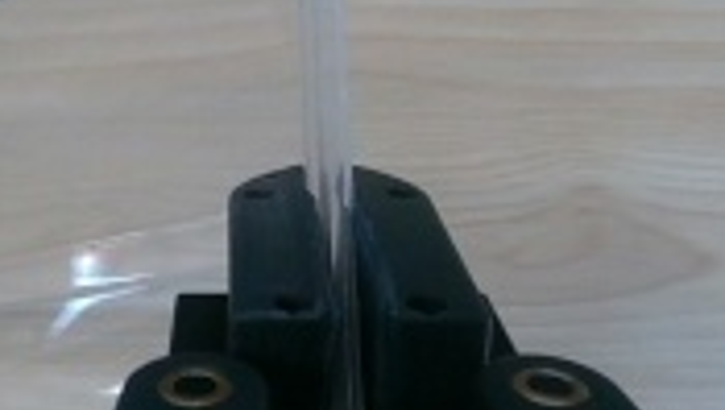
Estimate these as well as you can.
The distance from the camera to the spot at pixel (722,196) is 7 inches.
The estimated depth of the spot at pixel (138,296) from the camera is 8 inches.
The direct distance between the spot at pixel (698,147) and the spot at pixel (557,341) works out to 2 inches.
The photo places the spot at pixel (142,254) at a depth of 8 inches.
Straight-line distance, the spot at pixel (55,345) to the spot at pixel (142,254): 1 inch.
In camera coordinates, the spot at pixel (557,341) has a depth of 7 inches.
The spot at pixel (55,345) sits 7 inches from the camera.
